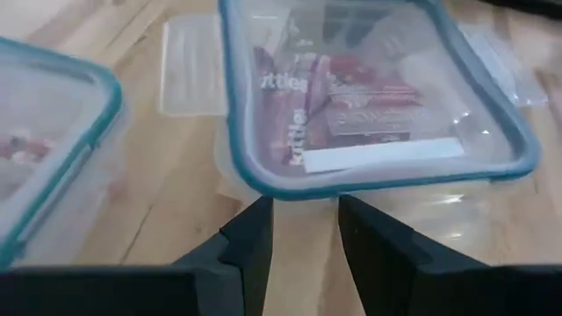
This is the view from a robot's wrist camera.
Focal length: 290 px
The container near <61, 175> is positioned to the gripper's left.
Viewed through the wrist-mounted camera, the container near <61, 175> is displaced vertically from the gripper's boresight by 0.8 cm up.
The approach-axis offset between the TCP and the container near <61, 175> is 1.6 cm.
